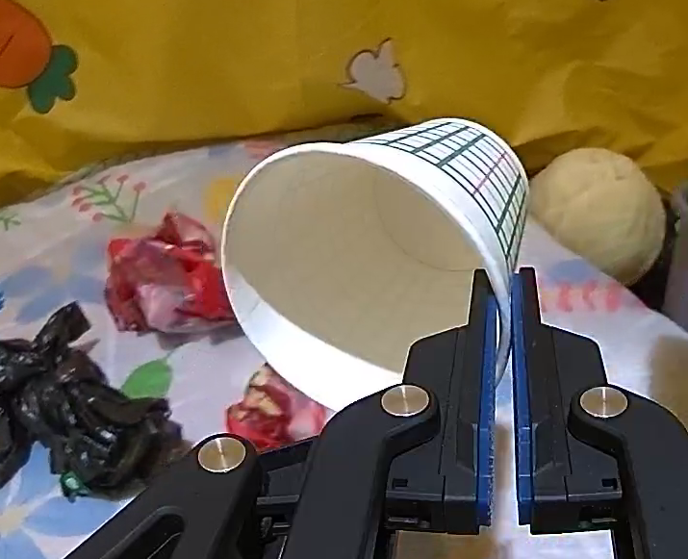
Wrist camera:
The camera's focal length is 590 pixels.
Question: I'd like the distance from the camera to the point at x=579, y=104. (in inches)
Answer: 22.9

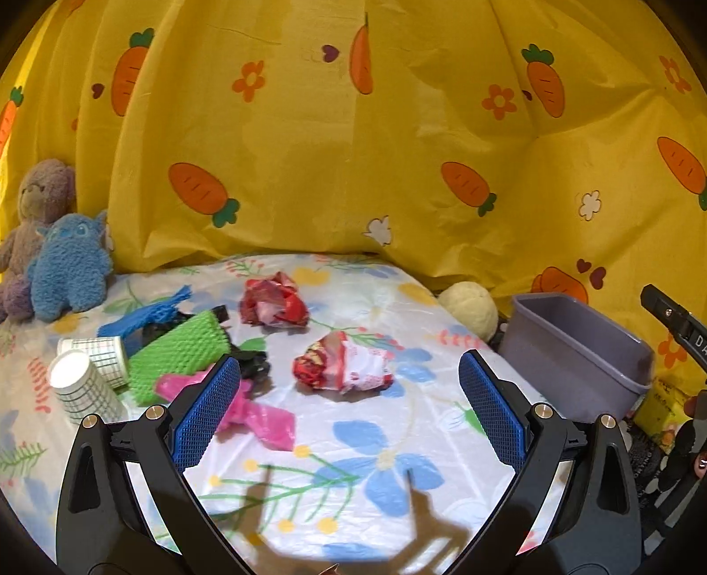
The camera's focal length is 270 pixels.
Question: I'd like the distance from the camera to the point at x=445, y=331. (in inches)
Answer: 14.0

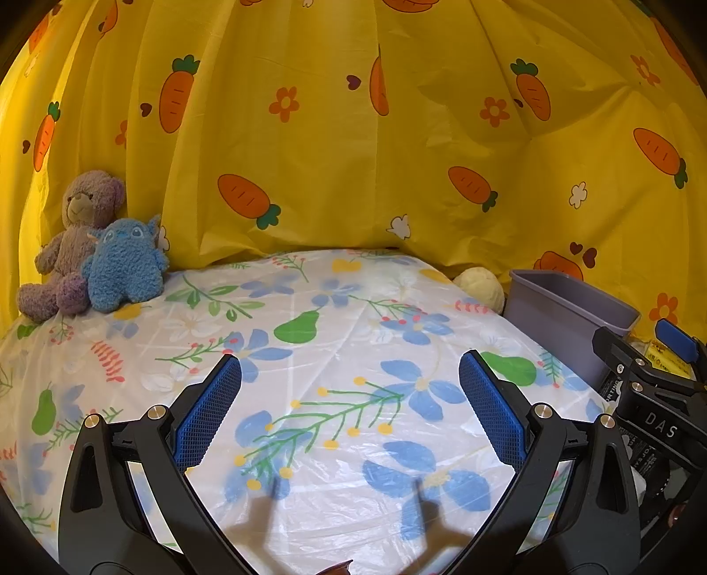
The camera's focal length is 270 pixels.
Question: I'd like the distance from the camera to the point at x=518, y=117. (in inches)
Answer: 19.7

